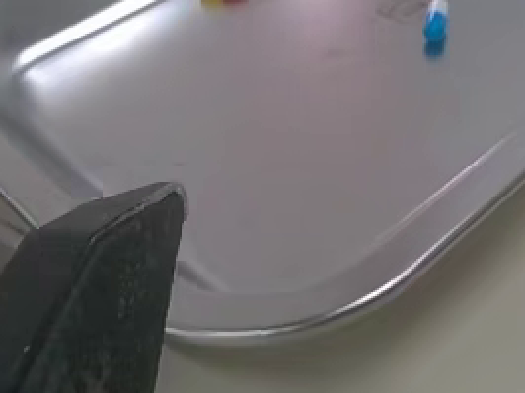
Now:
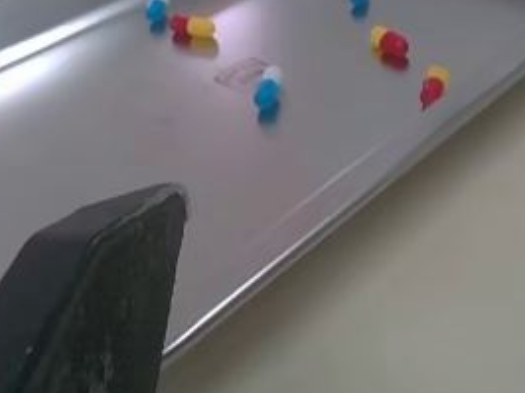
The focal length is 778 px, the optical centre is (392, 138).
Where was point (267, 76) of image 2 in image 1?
[434, 8]
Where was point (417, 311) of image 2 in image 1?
out of view
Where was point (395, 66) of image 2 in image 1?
out of view
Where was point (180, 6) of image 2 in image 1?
out of view
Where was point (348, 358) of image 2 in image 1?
out of view
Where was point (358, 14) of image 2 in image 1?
out of view
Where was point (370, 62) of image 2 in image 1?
out of view
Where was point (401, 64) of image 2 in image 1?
out of view
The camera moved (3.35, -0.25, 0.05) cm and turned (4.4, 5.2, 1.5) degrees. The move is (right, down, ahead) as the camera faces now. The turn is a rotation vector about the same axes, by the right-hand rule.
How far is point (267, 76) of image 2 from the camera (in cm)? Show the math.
In image 1: (434, 8)
Lens distortion: small
With the camera's turn undone = (434, 8) rotated by (-4.4, -5.2, -1.5) degrees = (361, 69)
Disparity in x = 361 - 267 = 94 px
Pixels from centre = 361 - 392 = -31 px
Depth = (focal length × move right - pixels from centre × move ahead) / disparity = (778 × 3.35 - (-31) × 0.05) / 94 = (2606.3 - (-1.55)) / 94 = 2607.85 / 94 = 27.7 cm
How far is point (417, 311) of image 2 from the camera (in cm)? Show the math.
In image 1: out of view, so can't triangulate
Depth by eye ≈ 19.4 cm
